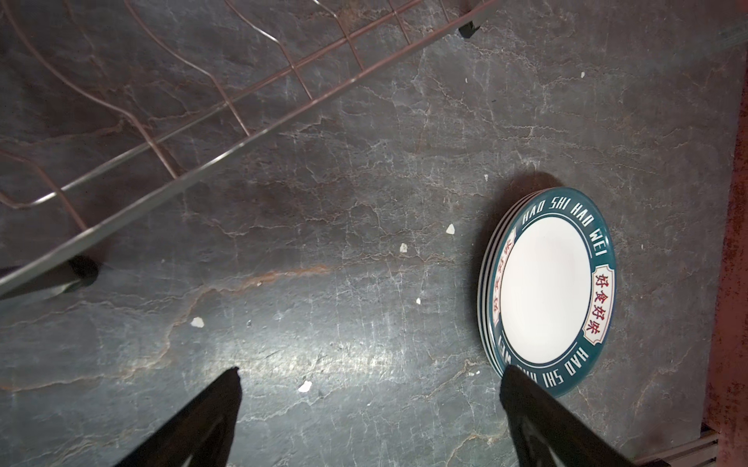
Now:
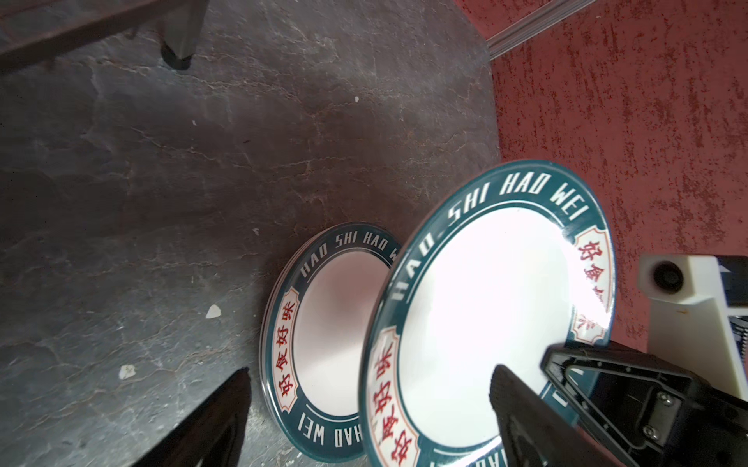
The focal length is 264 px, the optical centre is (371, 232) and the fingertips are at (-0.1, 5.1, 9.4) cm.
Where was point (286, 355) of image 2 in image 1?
[499, 282]
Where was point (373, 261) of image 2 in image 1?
[573, 234]
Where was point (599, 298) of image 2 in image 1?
out of view
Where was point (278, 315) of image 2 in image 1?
[503, 247]
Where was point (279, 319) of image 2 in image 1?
[503, 251]
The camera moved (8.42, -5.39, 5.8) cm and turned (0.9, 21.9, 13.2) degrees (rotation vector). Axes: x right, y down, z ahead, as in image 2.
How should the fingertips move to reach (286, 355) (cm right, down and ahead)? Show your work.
In image 1: (499, 282)
Lens distortion: small
With the camera's turn undone = (499, 282) rotated by (-0.9, -21.9, -13.2) degrees = (398, 264)
Disparity in x = 398 - 286 = 112 px
Pixels from centre = 398 - 371 = 27 px
Depth = (focal length * move right - pixels from centre * move ahead) / disparity = (264 * 8.42 - 27 * 5.8) / 112 = (2222.88 - 156.6) / 112 = 2066.28 / 112 = 18.4 cm
Right of the camera ≈ -5.9 cm
Down from the camera ≈ 8.1 cm
From the fingertips = (right, down, depth) - fingertips = (-5.9, 8.1, 18.4) - (-0.1, 5.1, 9.4) = (-5.8, 3.0, 9.0) cm
Would the fingertips close on that exact spot? no
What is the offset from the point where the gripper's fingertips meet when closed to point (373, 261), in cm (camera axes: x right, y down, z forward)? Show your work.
In image 1: (573, 234)
Lens distortion: small
With the camera's turn undone = (573, 234) rotated by (-0.9, -21.9, -13.2) degrees = (442, 210)
Disparity in x = 442 - 373 = 69 px
Pixels from centre = 442 - 371 = 71 px
Depth = (focal length * move right - pixels from centre * move ahead) / disparity = (264 * 8.42 - 71 * 5.8) / 69 = (2222.88 - 411.8) / 69 = 1811.08 / 69 = 26.2 cm
Right of the camera ≈ 0.2 cm
Down from the camera ≈ 2.7 cm
From the fingertips = (right, down, depth) - fingertips = (0.2, 2.7, 26.2) - (-0.1, 5.1, 9.4) = (0.3, -2.4, 16.8) cm
Would the fingertips close on that exact spot? no
